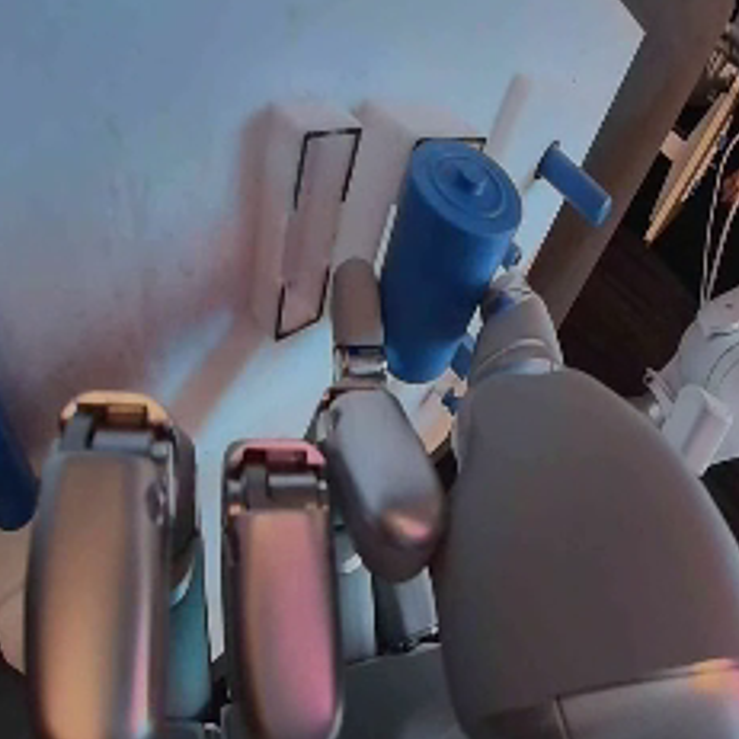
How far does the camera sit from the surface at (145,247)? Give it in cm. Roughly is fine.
Roughly 10 centimeters.

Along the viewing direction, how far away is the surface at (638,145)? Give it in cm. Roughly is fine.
Roughly 40 centimeters.

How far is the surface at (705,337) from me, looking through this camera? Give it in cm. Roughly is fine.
Roughly 28 centimeters.

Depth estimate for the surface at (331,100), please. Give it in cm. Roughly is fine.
Roughly 11 centimeters.

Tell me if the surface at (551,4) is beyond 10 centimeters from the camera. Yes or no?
Yes.

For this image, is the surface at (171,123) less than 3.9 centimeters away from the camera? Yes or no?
No.

